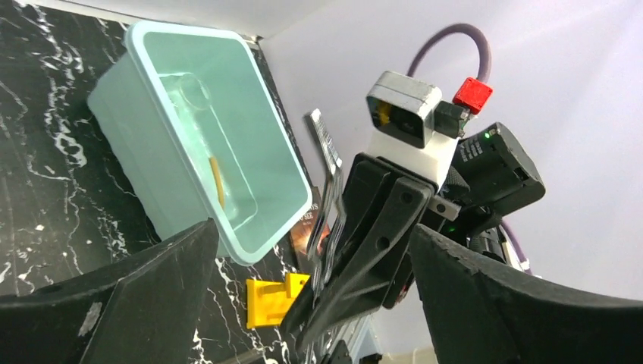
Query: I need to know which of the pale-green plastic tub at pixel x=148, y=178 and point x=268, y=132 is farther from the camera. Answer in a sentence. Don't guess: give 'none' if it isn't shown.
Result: Measured from the camera, the farther of the pale-green plastic tub at pixel x=148, y=178 and point x=268, y=132 is point x=268, y=132.
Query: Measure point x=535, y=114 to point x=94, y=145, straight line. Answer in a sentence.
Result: Taking depth into account, point x=535, y=114 and point x=94, y=145 are 78.8 cm apart.
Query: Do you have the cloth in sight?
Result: no
